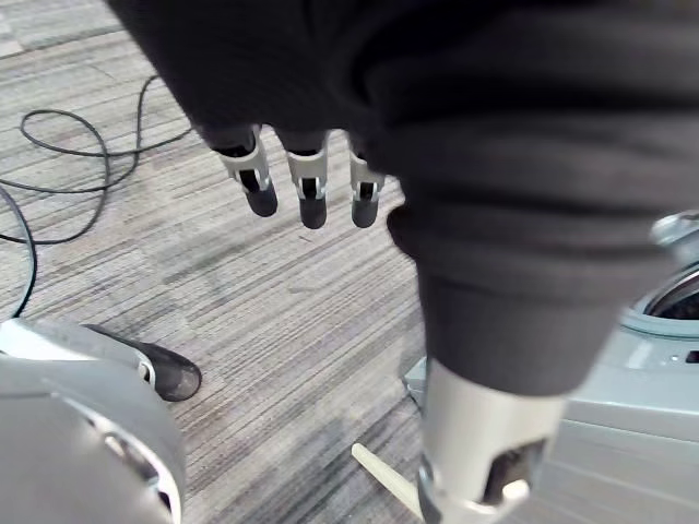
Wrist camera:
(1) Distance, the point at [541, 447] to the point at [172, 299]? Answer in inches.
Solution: 22.2 in
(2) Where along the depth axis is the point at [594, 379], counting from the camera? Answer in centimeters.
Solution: 33.3 cm
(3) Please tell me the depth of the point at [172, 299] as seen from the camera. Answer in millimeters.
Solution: 522 mm
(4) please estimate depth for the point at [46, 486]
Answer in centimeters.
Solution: 11.2 cm
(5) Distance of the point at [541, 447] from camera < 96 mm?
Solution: yes
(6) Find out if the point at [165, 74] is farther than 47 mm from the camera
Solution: yes
